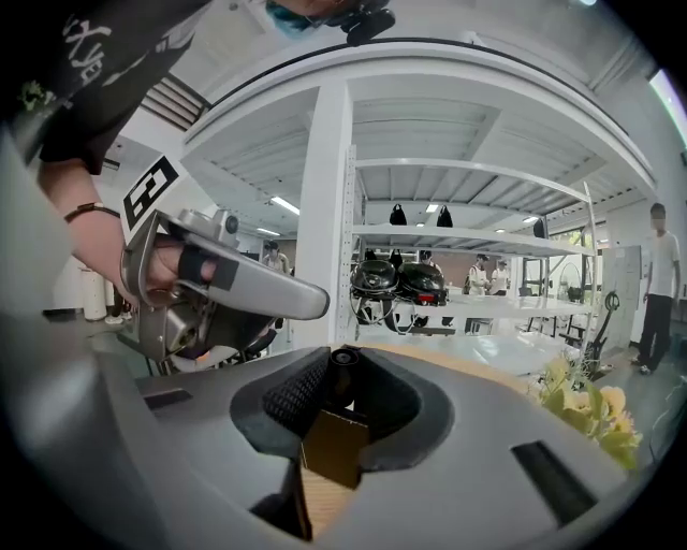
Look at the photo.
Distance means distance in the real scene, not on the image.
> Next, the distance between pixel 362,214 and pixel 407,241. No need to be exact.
52 centimeters
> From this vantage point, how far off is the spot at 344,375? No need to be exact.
10 centimeters
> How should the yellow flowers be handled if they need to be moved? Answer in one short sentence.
Hold them gently low down by the stems so the petals aren't crushed.
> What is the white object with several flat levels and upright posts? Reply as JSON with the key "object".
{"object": "shelving rack"}
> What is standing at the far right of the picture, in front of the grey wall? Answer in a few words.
A person in a white shirt
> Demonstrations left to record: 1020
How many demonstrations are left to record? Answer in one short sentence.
There are 1020 demonstrations left to record.
